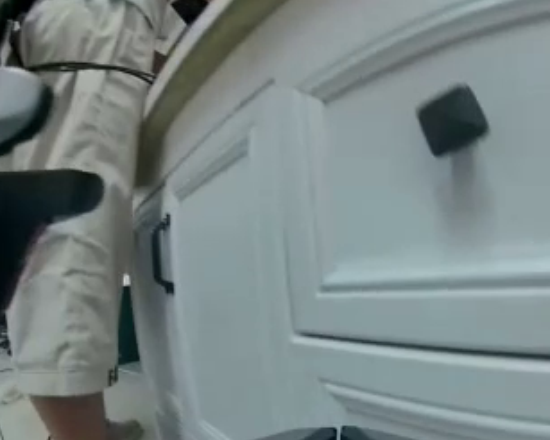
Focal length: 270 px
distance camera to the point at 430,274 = 12.3 cm
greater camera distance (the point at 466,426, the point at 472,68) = the point at 472,68
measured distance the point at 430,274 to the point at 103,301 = 40.9 cm
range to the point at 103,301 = 35.5 cm
